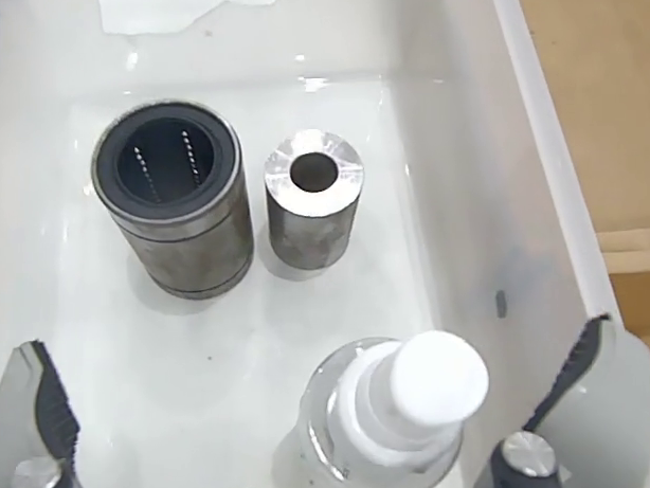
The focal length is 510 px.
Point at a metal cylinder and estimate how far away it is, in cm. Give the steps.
Pixel: (313, 176)
Edge pixels: (314, 129), (314, 269)
Span in pixels = 269 - 129 = 140 px
Actual span ≈ 6.0 cm
Distance = focal length × actual span / span in pixels = 510 × 6.0 / 140 = 21.9 cm
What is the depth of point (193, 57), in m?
0.249
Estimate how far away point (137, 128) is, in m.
0.179
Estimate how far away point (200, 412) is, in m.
0.216
